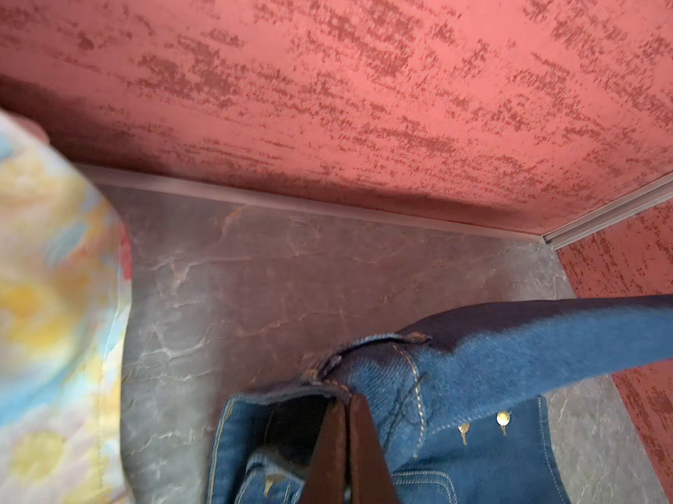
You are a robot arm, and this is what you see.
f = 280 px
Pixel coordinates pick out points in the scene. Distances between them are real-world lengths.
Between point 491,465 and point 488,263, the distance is 29cm.
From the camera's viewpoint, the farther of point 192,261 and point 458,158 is point 458,158.
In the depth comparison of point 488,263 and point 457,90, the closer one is point 457,90.
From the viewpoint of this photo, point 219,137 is 28cm away.
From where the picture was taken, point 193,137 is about 28cm away.
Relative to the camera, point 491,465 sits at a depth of 31cm.
